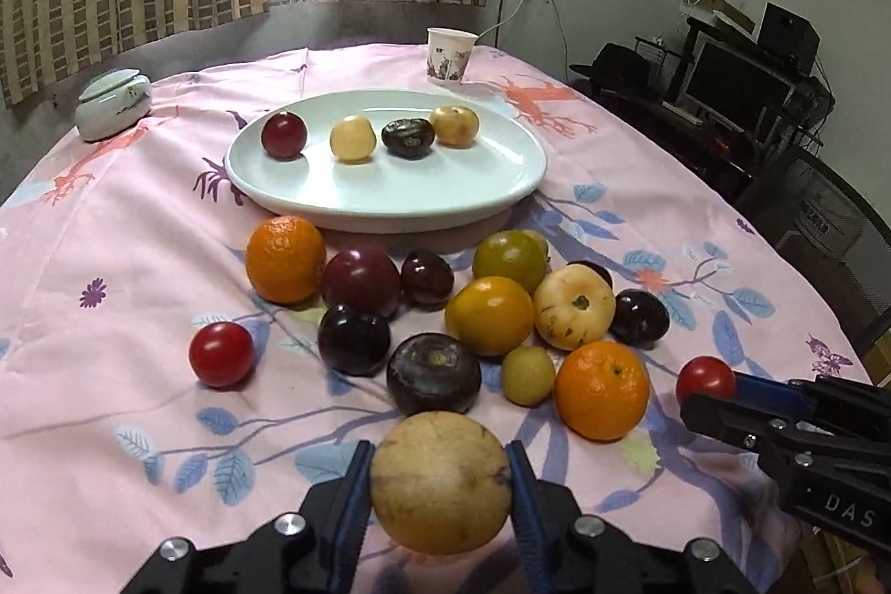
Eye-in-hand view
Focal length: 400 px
### How wide does the round tan fruit at [439, 470] measure? Answer in a sentence.
The true width of the round tan fruit at [439, 470] is 0.036 metres.

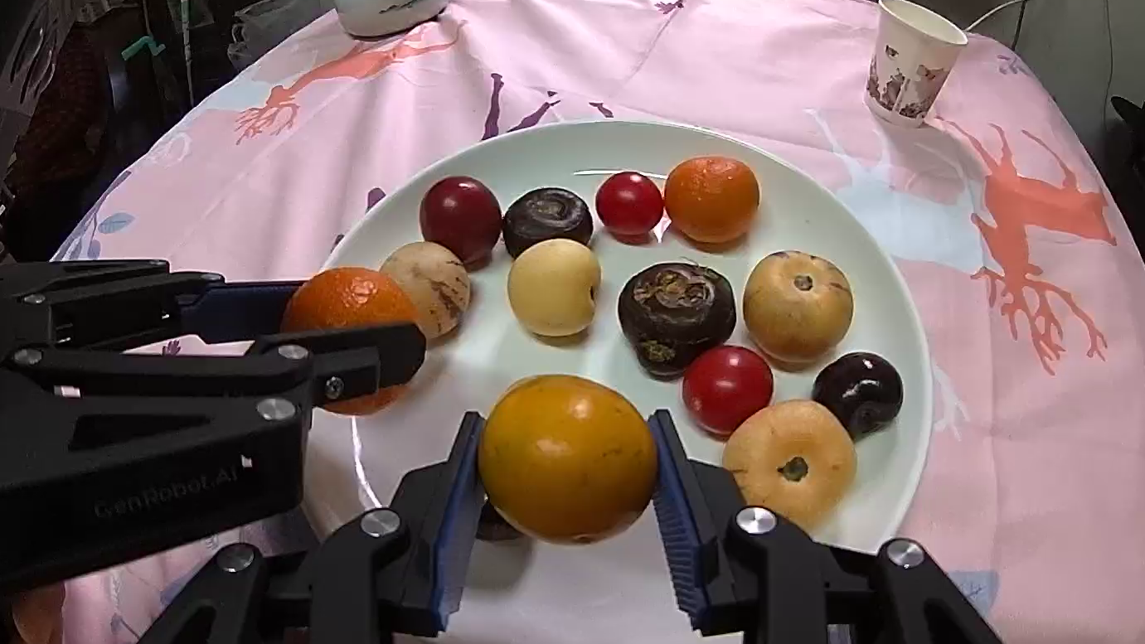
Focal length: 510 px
### How wide does the small yellow fruit at [556, 277] measure? Answer in a sentence.
The true width of the small yellow fruit at [556, 277] is 0.036 metres.

